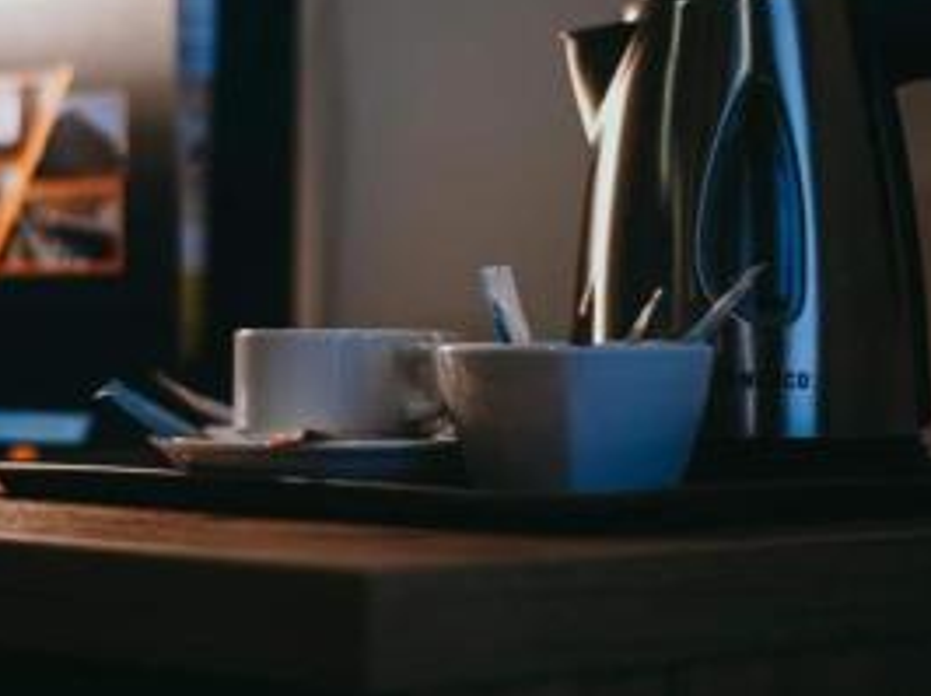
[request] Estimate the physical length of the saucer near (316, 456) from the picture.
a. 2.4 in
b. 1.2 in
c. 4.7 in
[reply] c
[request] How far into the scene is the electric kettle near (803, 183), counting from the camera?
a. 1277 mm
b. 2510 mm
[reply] a
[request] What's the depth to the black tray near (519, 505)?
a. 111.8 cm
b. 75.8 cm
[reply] a
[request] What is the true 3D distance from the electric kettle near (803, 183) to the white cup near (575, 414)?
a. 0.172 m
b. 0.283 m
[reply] a
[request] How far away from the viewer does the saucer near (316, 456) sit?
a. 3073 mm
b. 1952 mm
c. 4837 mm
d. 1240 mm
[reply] d
